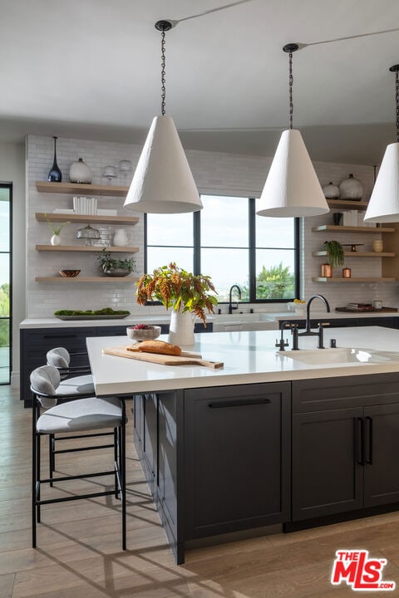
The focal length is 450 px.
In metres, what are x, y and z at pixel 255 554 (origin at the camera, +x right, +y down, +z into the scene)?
(0.27, 1.24, 2.20)

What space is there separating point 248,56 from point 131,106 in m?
1.46

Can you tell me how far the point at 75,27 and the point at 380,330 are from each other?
333cm

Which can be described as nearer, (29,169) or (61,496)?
(61,496)

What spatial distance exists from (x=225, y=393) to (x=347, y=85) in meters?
3.36

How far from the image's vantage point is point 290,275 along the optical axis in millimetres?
6734

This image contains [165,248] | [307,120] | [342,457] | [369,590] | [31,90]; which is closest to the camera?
[369,590]

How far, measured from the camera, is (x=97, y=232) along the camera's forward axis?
218 inches

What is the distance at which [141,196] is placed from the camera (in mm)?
2336

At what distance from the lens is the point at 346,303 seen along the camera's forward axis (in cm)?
690

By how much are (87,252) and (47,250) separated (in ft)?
1.78

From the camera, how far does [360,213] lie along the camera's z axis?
22.1 ft

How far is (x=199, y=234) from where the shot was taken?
631 centimetres

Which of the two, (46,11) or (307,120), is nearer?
(46,11)

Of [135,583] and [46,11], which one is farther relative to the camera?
[46,11]

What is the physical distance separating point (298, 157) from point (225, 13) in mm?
1255

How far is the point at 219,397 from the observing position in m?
2.14

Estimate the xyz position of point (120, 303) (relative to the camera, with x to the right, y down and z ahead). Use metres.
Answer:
(-1.05, 0.06, 5.96)

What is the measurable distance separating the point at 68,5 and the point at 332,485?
3.34 meters

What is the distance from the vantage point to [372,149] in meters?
5.98

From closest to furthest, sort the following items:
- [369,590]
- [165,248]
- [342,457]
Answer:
[369,590], [342,457], [165,248]

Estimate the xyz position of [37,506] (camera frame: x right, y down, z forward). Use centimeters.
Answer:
(-89, 114, 248)

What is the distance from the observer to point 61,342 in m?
4.93
